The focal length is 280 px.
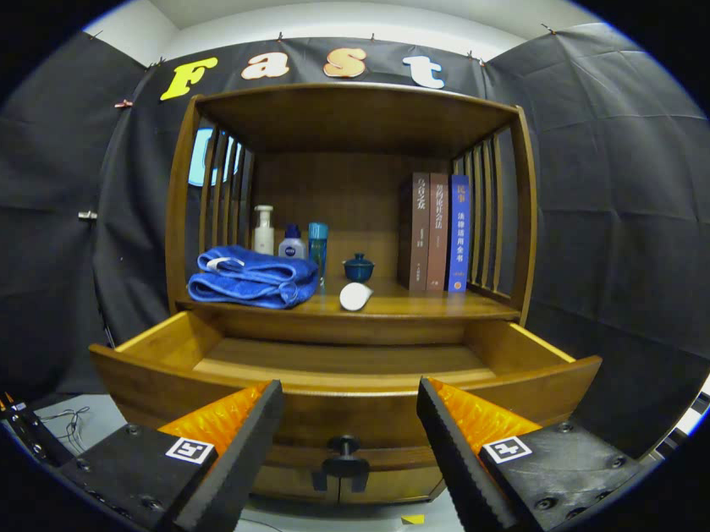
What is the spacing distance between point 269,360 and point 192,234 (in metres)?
0.793

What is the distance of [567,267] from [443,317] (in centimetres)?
70.8

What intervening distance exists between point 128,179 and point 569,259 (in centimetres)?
181.4

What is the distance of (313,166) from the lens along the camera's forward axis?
669 millimetres

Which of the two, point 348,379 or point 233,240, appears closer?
point 348,379

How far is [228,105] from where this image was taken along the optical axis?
0.352 meters

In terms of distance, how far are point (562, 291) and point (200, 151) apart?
150.1cm

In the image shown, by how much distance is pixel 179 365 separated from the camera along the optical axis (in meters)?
0.311

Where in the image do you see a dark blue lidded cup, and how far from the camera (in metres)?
(359, 267), 0.581 metres

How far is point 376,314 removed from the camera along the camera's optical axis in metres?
0.363

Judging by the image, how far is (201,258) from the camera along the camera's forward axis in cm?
38.2

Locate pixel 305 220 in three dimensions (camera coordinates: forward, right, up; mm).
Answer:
(683, -125, 132)

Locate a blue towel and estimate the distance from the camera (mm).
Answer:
(254, 276), 376 mm

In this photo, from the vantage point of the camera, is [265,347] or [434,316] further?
[265,347]

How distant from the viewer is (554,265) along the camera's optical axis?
787mm

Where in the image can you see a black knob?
(343, 446)

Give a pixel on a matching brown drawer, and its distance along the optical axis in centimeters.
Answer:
(347, 411), 16.5 centimeters

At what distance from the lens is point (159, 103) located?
882mm

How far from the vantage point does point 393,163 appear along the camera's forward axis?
2.209ft

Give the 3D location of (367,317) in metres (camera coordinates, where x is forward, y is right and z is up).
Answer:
(0.361, 0.017, -0.078)

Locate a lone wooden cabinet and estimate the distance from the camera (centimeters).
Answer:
(347,120), 45.5 centimeters

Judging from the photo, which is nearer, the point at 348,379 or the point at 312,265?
the point at 348,379
